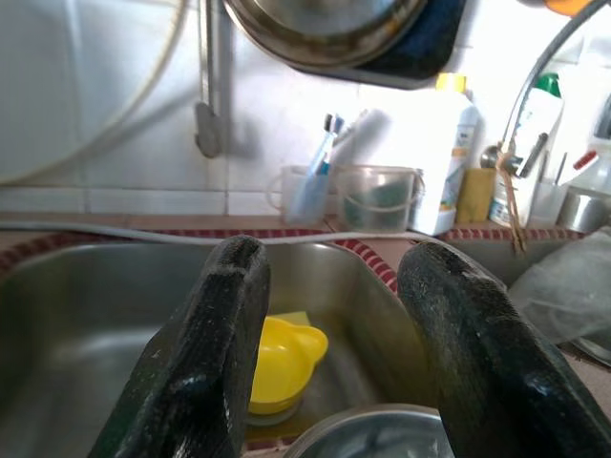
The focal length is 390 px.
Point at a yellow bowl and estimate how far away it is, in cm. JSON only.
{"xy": [280, 360], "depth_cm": 45.4}
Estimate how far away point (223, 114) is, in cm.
53.9
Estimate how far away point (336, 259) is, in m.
0.532
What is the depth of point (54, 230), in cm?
46.7
